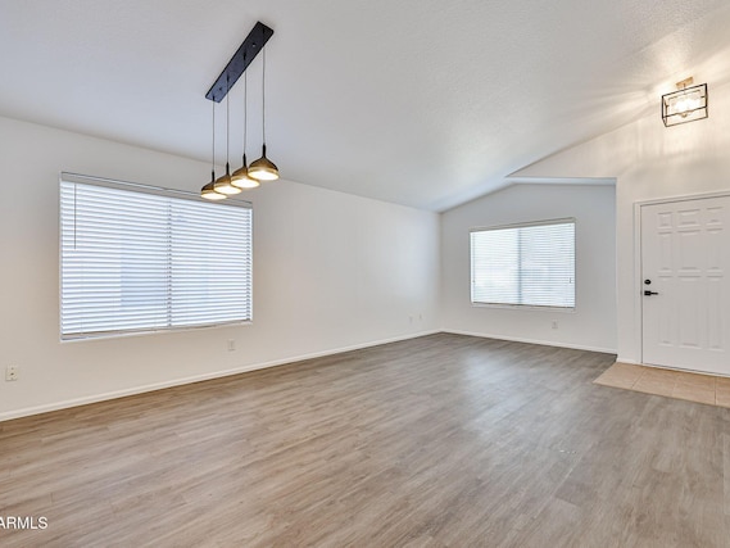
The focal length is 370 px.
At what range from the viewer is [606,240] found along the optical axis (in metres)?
5.52

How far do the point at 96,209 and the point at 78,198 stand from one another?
0.54ft

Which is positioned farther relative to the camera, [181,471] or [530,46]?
[530,46]

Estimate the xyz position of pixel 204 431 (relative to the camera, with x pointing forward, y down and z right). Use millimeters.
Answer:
(2881, 1228, -1248)

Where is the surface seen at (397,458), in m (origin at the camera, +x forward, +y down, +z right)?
(2.44, 1.22, 0.21)

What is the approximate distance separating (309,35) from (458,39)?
1.13 meters

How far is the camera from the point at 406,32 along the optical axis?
2.68m

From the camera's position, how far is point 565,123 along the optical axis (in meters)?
4.44

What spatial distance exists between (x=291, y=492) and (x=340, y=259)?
3.93m

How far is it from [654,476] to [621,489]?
319mm

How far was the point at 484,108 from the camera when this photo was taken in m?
3.78

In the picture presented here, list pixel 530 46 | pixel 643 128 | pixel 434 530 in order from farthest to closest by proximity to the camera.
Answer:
pixel 643 128 → pixel 530 46 → pixel 434 530

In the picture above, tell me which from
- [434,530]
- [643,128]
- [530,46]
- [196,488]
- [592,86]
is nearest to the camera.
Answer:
[434,530]

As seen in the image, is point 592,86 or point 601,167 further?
point 601,167

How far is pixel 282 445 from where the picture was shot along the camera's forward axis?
264 centimetres

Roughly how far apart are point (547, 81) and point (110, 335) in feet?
15.8

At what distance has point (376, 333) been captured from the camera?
6312 mm

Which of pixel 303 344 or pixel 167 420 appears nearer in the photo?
pixel 167 420

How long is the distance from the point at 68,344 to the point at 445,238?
6156 millimetres

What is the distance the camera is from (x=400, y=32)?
267 centimetres

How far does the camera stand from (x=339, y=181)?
5258 mm

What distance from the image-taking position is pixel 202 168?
167 inches

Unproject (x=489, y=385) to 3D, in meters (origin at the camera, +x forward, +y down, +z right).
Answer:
(3.98, 1.20, 1.34)
